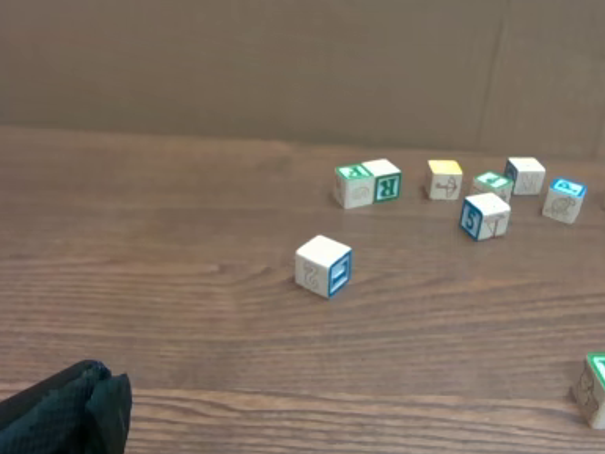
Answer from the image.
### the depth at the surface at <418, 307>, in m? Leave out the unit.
0.365

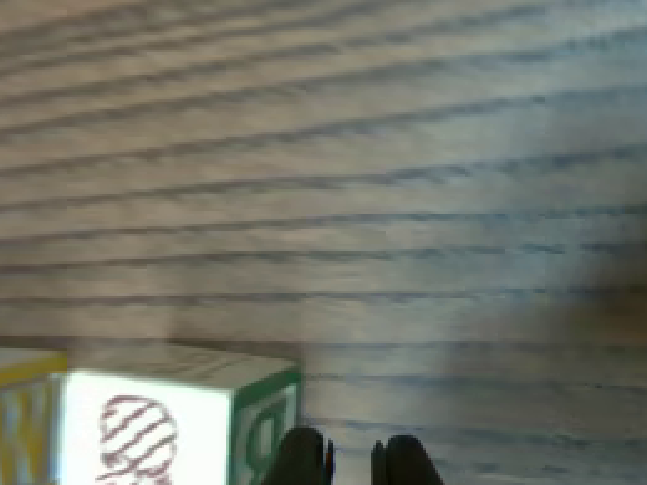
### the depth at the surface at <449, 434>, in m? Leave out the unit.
0.146

